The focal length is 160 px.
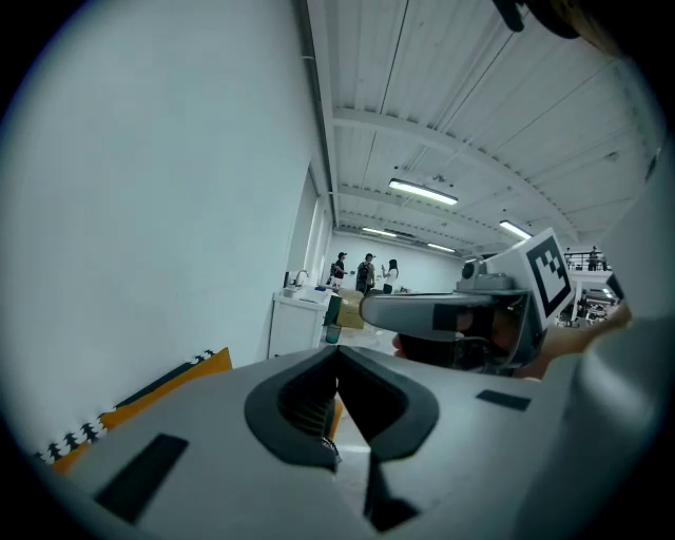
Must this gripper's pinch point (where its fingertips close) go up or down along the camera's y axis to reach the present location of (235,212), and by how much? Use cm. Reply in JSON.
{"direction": "up", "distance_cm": 34.0}

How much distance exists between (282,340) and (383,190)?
3185 millimetres

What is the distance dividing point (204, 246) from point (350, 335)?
103.72 inches

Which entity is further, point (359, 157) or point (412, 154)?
point (359, 157)

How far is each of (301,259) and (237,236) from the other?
2.10 m

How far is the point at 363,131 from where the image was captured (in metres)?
1.60

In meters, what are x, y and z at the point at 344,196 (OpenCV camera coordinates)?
(0.223, -1.732, 3.646)

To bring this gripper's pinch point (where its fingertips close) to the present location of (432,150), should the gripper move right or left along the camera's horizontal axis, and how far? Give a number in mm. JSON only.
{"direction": "right", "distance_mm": 1264}

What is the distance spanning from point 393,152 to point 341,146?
2.468 ft

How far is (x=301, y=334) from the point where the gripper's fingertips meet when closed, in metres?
1.49

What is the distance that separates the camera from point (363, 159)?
2184 mm

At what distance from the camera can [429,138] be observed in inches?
50.49

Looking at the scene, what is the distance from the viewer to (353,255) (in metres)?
5.15

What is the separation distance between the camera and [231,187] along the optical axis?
2.076ft

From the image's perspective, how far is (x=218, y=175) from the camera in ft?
1.75

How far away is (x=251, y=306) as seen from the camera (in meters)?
1.05

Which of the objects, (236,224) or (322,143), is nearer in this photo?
(236,224)

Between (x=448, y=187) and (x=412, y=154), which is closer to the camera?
(x=412, y=154)

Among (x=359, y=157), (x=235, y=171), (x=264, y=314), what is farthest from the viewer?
(x=359, y=157)

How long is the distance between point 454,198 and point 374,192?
1.60 metres

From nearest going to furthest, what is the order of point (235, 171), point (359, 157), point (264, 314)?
point (235, 171) < point (264, 314) < point (359, 157)

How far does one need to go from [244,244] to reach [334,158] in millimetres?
1927

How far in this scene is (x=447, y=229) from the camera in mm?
4059

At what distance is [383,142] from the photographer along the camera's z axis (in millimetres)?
1731

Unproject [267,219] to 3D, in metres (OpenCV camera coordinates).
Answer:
(-0.484, -0.346, 1.061)

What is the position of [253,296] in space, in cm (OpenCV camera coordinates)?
(-58.7, 20.7, 106.4)

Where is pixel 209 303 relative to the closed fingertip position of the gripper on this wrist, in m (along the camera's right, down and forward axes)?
(-0.609, 0.115, 0.526)
